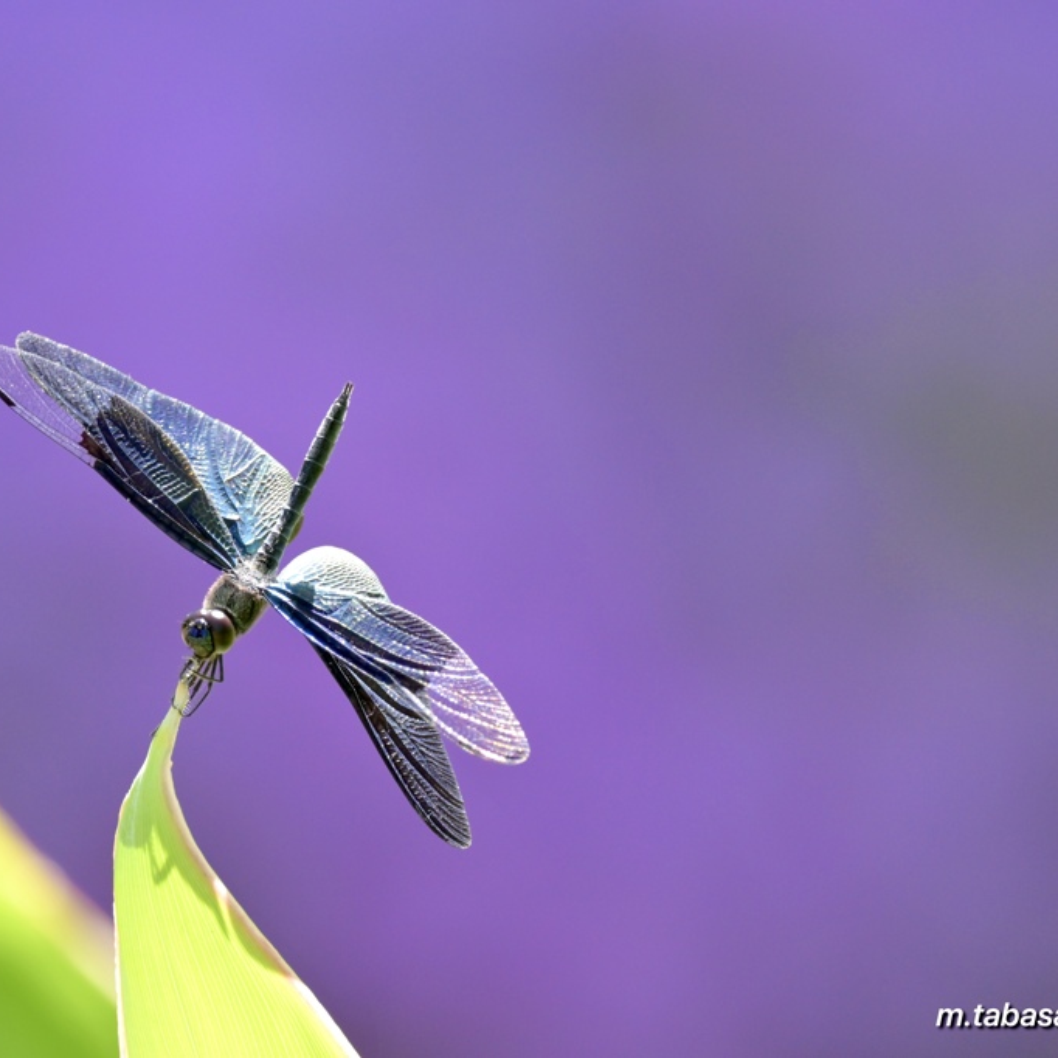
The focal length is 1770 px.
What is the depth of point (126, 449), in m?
0.177
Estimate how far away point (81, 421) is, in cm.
17.7
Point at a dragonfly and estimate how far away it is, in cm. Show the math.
Pixel: (248, 556)
Opposite edges: (20, 337), (520, 762)
Size in the image = √((520 − 20)² + (762 − 337)²) = 656 px
Actual size ≈ 6.3 cm
Depth = focal length × actual size ÷ size in the image = 1770 × 6.3 ÷ 656 = 17.0 cm
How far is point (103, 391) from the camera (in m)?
0.178
